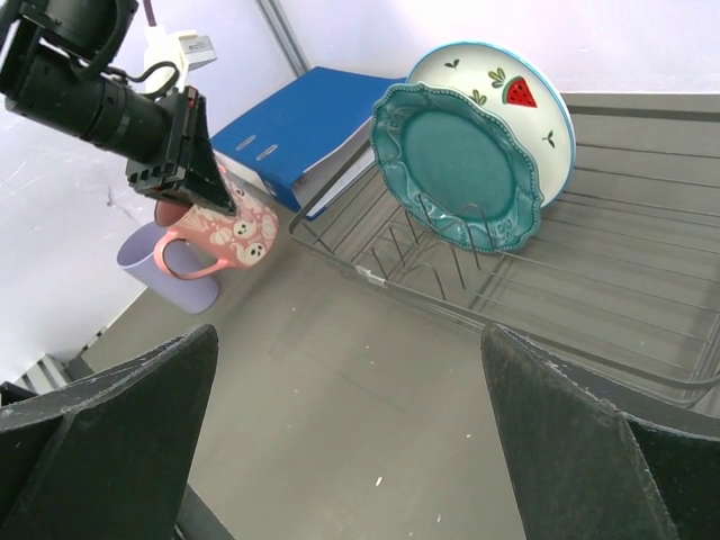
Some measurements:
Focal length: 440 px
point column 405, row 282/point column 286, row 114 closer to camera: point column 405, row 282
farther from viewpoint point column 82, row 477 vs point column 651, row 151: point column 651, row 151
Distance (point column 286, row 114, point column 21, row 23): 20.9 in
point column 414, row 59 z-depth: 29.7 in
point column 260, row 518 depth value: 16.6 in
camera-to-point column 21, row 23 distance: 11.9 in
